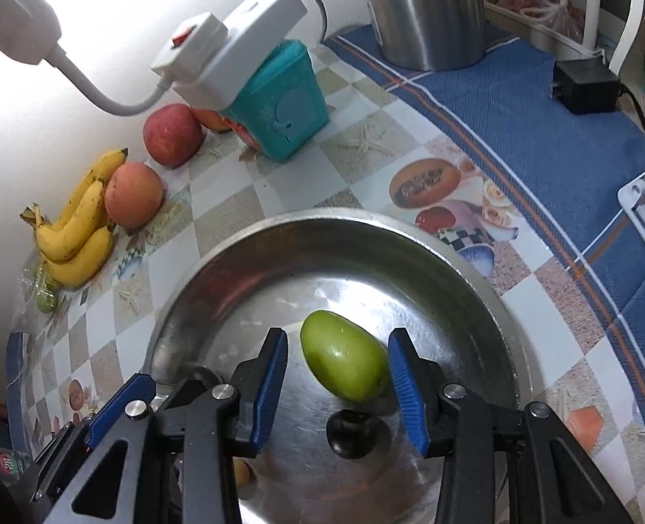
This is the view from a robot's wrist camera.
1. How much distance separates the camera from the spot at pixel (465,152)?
Roughly 19.6 cm
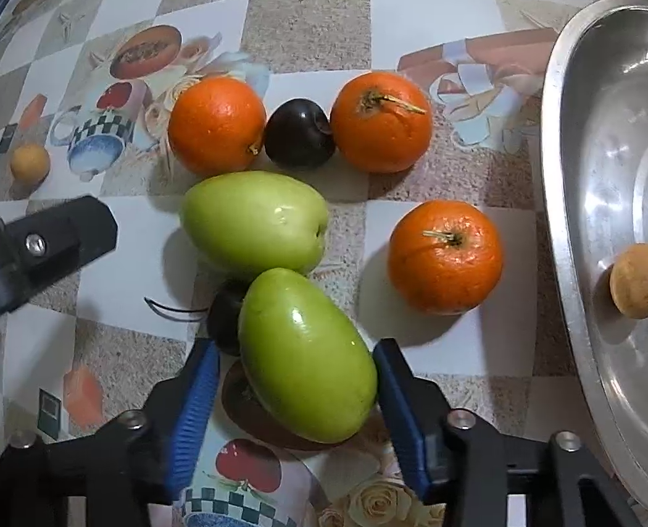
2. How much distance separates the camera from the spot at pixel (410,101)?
Roughly 11.6 cm
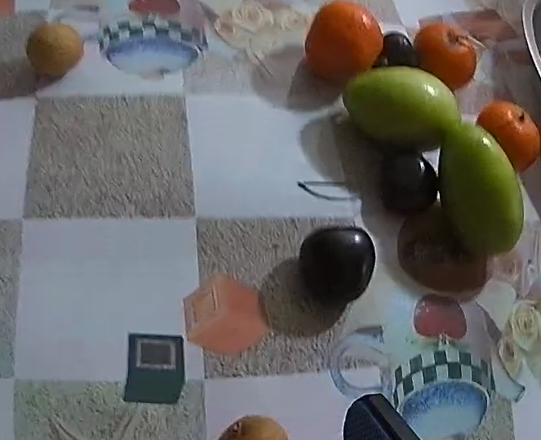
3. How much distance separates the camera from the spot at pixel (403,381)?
Roughly 18.7 cm
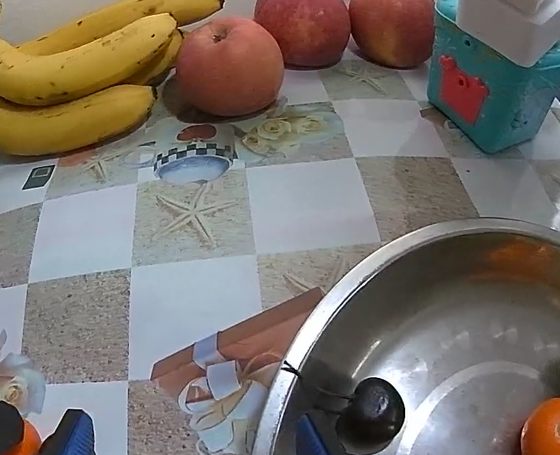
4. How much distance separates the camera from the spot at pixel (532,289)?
Roughly 19.4 cm
